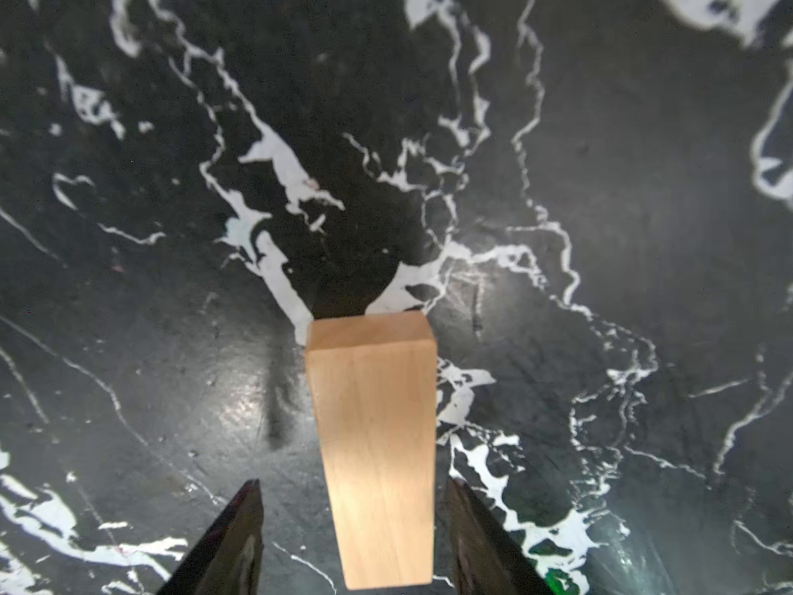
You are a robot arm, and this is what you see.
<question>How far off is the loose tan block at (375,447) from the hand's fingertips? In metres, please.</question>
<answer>0.020 metres</answer>
